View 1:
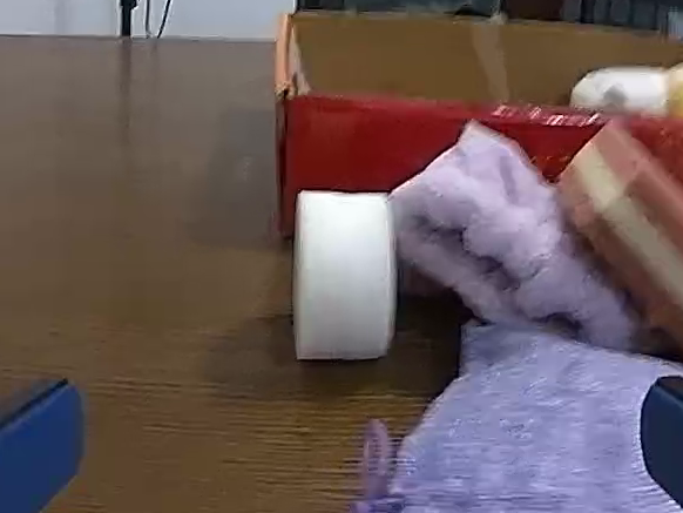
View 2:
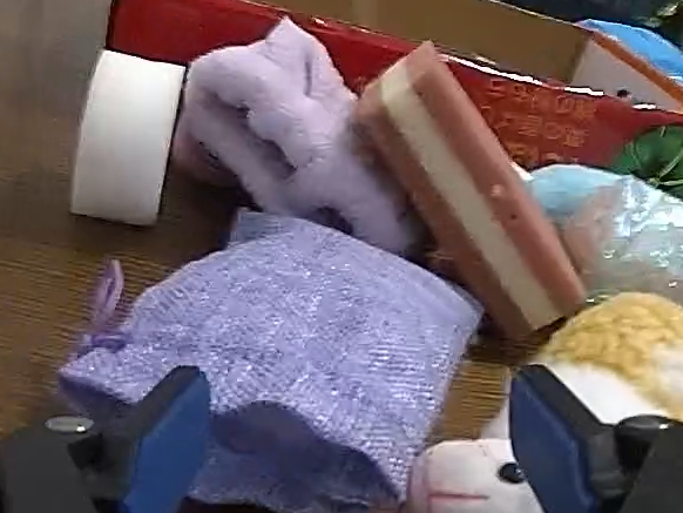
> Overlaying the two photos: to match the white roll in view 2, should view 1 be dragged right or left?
Left
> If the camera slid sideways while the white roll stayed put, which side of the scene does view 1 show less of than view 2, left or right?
Right
